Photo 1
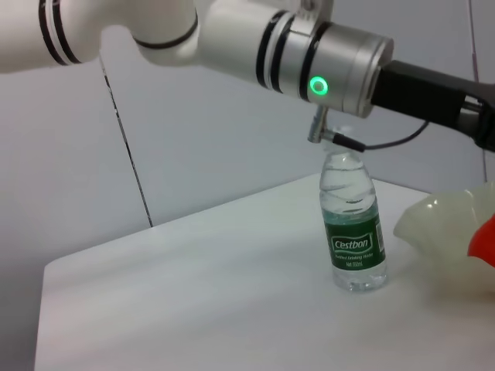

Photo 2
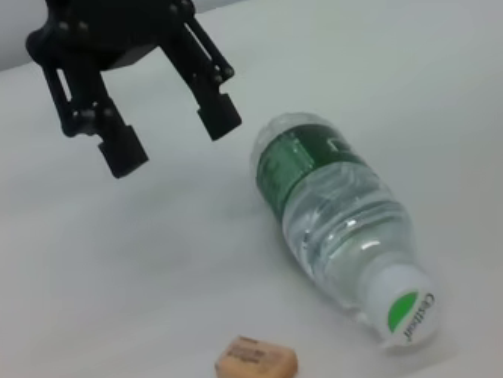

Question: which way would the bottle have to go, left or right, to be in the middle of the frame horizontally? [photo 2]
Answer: left

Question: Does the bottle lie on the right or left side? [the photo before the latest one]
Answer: right

